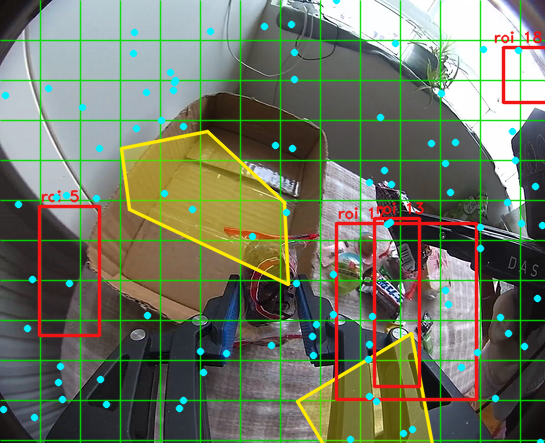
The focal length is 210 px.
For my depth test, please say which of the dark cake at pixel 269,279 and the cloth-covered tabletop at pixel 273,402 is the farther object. the cloth-covered tabletop
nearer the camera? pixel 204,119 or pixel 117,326 pixel 117,326
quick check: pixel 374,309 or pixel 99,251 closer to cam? pixel 99,251
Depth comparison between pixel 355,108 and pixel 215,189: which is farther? pixel 355,108
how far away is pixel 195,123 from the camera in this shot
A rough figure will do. 24 centimeters
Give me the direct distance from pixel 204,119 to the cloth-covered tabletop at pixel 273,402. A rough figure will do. 35 centimeters
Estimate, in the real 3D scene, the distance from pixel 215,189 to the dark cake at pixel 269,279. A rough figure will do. 17 centimeters
